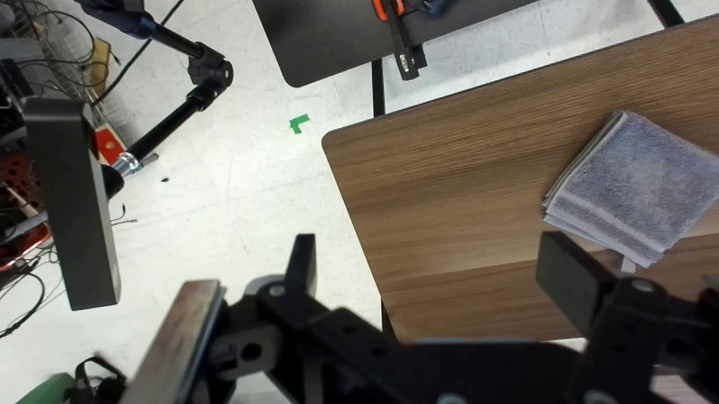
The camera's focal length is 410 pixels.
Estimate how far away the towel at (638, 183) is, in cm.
55.6
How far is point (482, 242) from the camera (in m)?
0.675
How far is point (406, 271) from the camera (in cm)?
73.5
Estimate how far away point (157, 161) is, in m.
1.722
